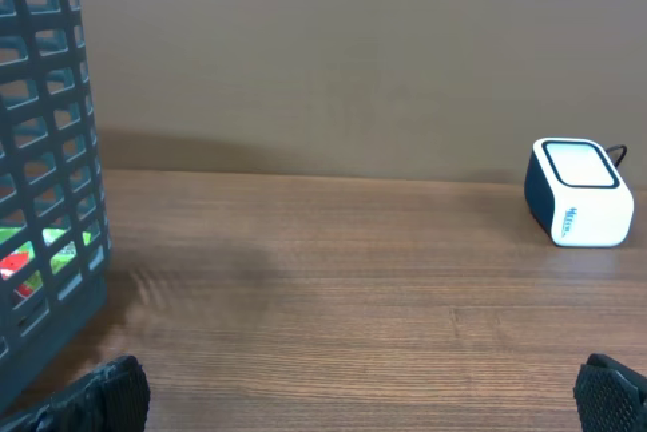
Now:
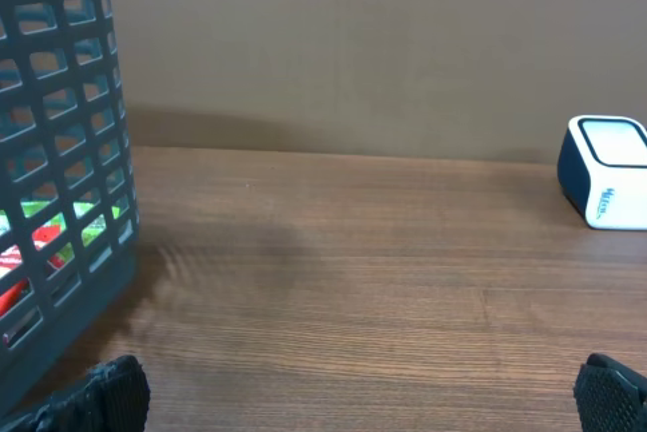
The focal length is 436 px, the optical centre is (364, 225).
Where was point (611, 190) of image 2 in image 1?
[574, 209]
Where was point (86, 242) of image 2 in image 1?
[55, 269]
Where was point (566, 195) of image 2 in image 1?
[533, 214]
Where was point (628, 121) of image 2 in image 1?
[589, 143]
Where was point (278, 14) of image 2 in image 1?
[252, 40]
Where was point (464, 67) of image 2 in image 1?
[433, 92]
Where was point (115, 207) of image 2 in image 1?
[86, 233]
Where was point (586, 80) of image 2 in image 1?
[548, 105]
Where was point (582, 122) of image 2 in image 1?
[545, 144]
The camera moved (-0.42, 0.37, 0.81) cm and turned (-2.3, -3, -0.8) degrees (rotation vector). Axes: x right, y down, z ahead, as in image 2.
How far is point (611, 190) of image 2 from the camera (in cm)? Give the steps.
Match in image 1: (574, 209)
Lens distortion: small
With the camera's turn undone = (574, 209) rotated by (2.3, 3, 0.8) degrees = (604, 194)
Parallax in x = 604 − 611 = -7 px, too small to triangulate
Estimated depth ≈ 44.1 cm
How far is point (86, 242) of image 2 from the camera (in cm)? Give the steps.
Match in image 1: (55, 269)
Lens distortion: small
With the camera's turn undone = (55, 269) rotated by (2.3, 3, 0.8) degrees = (89, 246)
Parallax in y = 246 − 242 = 4 px, too small to triangulate
Estimated depth ≈ 30.4 cm
